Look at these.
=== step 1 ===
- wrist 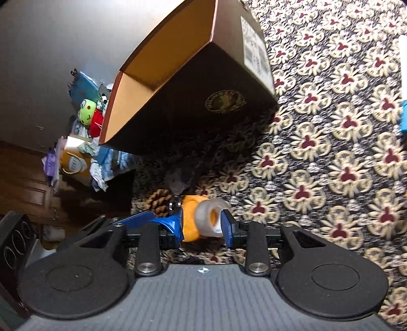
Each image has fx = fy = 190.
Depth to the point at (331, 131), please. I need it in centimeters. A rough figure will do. 15 cm
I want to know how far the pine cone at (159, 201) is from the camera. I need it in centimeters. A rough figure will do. 26 cm
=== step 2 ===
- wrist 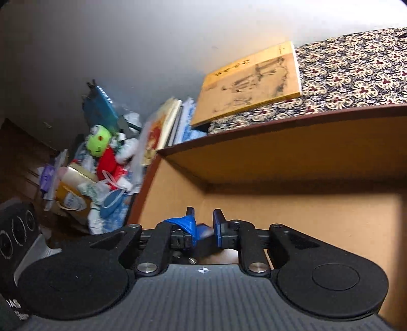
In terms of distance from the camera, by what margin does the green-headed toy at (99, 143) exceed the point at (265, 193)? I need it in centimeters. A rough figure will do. 40 cm
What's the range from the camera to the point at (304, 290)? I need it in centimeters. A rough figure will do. 4 cm
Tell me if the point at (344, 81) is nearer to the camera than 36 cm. Yep
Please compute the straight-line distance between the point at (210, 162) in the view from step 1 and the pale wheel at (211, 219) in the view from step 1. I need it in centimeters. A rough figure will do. 9 cm
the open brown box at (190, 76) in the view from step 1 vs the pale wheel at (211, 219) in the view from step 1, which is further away The pale wheel
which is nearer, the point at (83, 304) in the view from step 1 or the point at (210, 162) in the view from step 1 The point at (83, 304) in the view from step 1
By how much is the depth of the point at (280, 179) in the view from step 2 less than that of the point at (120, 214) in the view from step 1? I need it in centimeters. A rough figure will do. 114 cm
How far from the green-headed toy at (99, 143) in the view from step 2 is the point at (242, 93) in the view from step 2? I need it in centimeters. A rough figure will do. 54 cm
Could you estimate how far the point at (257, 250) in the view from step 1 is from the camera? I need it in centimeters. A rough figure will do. 7 cm
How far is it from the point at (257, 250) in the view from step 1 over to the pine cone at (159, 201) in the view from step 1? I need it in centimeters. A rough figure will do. 21 cm
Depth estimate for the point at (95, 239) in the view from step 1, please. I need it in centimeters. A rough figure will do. 7 cm
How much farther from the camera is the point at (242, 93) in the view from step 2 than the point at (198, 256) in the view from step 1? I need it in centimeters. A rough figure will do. 11 cm
